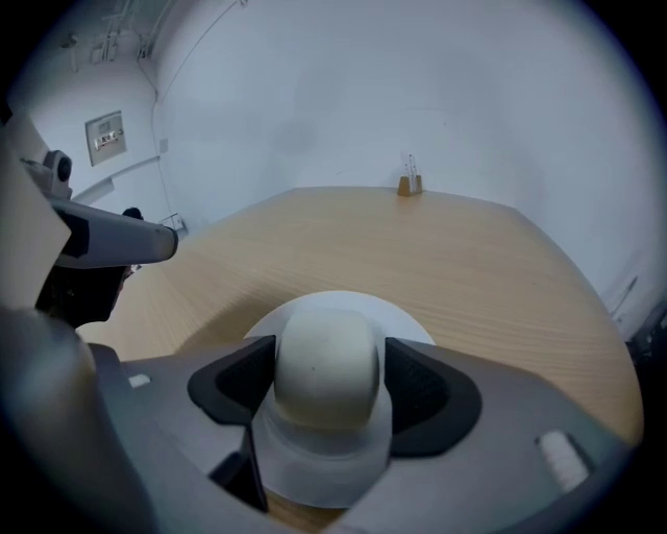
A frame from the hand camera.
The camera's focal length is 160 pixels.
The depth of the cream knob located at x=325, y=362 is 0.068 meters.
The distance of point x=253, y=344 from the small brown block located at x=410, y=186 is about 0.503 meters.
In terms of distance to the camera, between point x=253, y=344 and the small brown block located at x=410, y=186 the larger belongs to the small brown block located at x=410, y=186.
